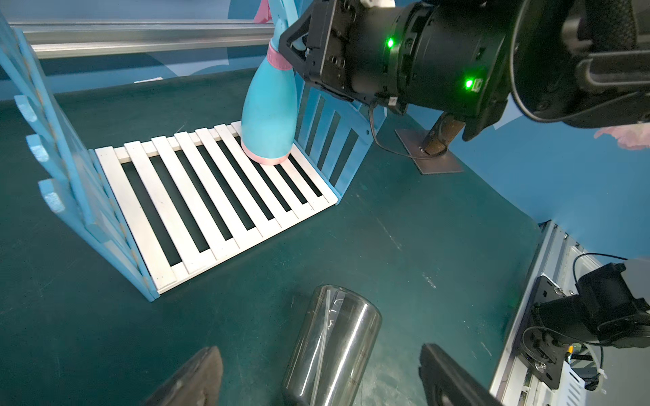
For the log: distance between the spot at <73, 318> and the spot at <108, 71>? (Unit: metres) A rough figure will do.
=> around 0.35 metres
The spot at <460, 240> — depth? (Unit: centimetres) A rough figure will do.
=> around 43 centimetres
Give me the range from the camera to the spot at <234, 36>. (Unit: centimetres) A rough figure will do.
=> around 42 centimetres
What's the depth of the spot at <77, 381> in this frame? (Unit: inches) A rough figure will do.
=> around 8 inches
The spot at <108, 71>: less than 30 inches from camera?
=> yes
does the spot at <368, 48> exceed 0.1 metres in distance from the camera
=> yes
